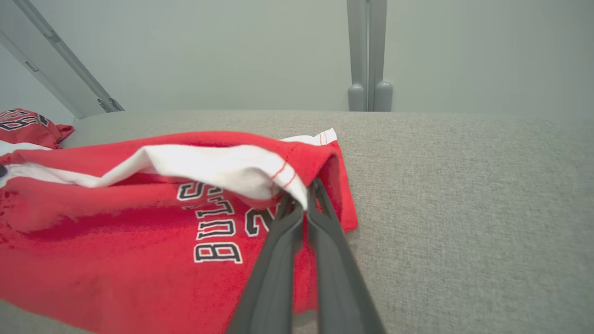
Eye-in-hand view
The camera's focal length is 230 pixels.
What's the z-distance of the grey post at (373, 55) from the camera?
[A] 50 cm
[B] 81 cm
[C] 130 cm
A

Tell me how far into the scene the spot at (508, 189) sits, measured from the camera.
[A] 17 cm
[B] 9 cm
A

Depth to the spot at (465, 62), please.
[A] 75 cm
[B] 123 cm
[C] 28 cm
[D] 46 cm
D

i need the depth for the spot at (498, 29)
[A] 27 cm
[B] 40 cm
B

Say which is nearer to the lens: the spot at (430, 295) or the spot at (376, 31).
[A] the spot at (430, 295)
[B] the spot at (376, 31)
A

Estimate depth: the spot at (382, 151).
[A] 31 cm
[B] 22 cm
B

